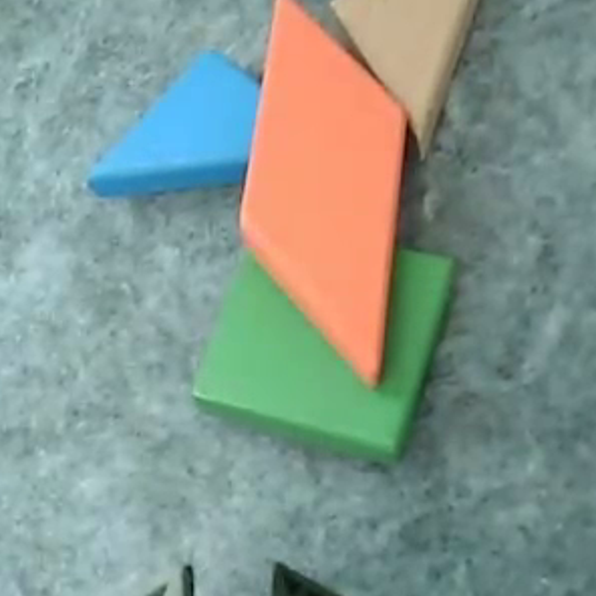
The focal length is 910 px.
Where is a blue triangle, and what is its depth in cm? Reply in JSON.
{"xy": [174, 133], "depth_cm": 15.4}
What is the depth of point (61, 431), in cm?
15.3
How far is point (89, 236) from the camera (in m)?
0.154
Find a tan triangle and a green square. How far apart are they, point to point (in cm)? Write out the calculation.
Tan triangle: at (417, 21), depth ≈ 15.1 cm
Green square: at (288, 369), depth ≈ 14.3 cm
Offset in the image plane ≈ 6.2 cm
Depth offset = 15.1 - 14.3 = 0.8 cm
Total distance = √(offset in the image plane² + depth offset²) = √(6.2² + 0.8²) = 6.3 cm
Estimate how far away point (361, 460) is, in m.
0.146
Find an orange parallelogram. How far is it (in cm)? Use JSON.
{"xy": [325, 178], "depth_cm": 14.7}
